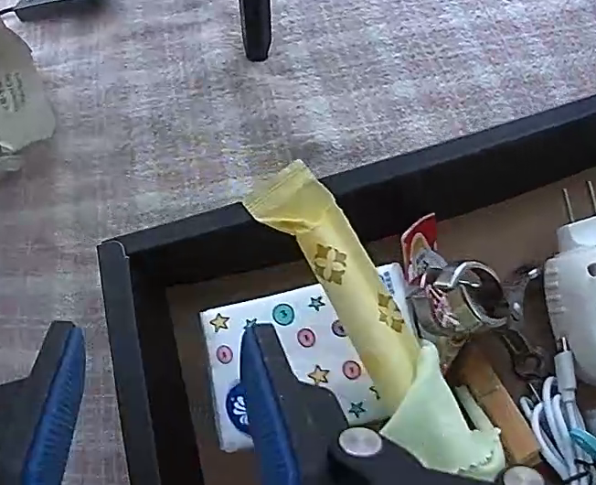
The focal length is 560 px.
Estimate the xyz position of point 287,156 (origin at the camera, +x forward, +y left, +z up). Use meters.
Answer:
(0.275, 0.005, 0.042)

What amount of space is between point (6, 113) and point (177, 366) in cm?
17.0

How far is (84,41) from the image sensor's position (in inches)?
12.44

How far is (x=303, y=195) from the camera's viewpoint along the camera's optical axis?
0.594ft

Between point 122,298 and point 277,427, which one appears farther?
point 122,298

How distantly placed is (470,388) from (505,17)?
0.206 metres

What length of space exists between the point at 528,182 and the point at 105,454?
0.753 feet

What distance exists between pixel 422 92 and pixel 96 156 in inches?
6.99

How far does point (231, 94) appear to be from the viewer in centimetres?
29.1

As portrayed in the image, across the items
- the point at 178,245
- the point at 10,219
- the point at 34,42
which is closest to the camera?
the point at 178,245

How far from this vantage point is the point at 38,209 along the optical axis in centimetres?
27.9

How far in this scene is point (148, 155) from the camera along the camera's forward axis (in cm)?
28.4

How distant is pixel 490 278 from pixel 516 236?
0.050 metres

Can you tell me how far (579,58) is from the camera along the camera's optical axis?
28.0 centimetres

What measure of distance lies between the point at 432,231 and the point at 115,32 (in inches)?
8.73

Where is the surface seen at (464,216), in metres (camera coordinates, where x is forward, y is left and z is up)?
(0.255, -0.079, 0.011)

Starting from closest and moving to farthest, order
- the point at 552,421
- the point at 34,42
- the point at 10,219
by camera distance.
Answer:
1. the point at 552,421
2. the point at 10,219
3. the point at 34,42

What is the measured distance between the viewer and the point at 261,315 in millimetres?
194

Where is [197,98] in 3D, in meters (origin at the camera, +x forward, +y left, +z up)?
(0.292, 0.053, 0.078)

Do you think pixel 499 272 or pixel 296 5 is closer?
pixel 499 272

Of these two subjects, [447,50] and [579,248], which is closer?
[579,248]

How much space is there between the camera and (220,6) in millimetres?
313

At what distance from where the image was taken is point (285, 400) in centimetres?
9.6
